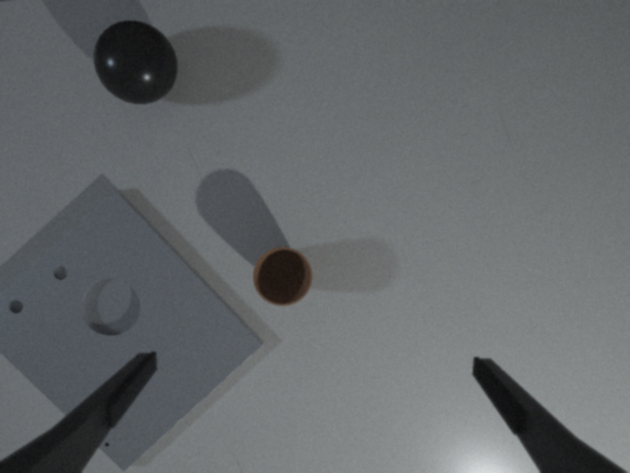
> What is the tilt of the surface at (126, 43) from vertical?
~80 deg
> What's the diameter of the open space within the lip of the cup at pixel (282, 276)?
~5 centimetres
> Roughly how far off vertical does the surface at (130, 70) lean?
~65 deg
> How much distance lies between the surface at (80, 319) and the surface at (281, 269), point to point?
~19 centimetres
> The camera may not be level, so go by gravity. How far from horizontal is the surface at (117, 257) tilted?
~0 deg
